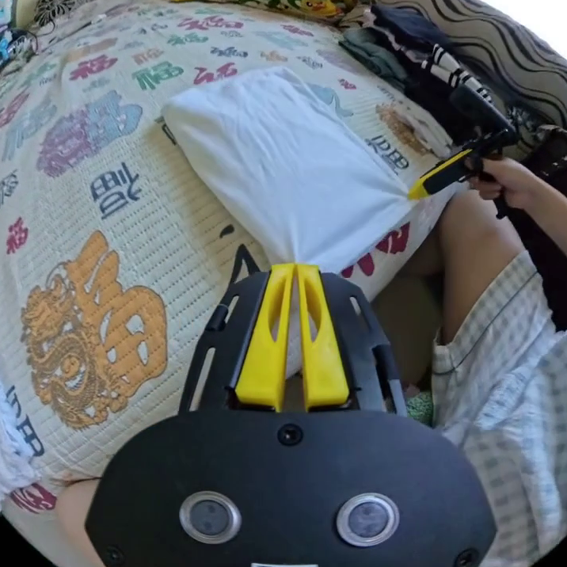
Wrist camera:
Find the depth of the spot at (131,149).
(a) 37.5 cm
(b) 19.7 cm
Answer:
(b)
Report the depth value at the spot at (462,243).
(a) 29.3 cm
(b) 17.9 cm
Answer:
(a)
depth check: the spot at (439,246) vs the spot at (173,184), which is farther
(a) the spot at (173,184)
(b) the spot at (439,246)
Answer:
(b)
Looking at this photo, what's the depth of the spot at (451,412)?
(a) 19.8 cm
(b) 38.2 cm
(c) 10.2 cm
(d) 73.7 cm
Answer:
(a)
